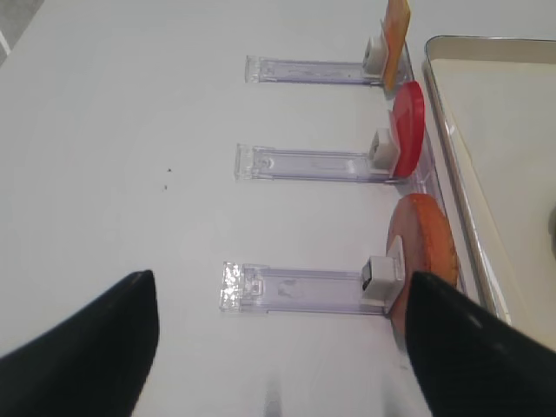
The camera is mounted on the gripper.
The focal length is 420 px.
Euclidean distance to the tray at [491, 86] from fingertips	44.6 cm
